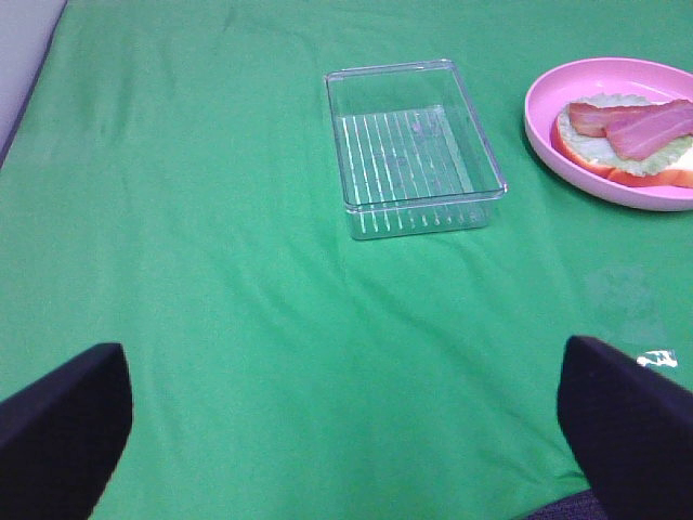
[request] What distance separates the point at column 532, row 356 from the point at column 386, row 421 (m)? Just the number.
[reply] 0.118
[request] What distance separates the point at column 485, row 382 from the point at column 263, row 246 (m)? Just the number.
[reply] 0.211
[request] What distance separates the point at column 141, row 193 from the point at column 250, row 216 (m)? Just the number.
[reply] 0.110
